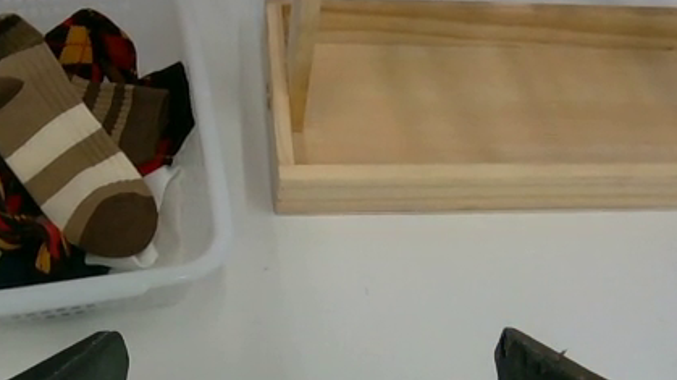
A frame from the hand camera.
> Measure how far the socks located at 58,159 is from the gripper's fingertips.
38.9cm
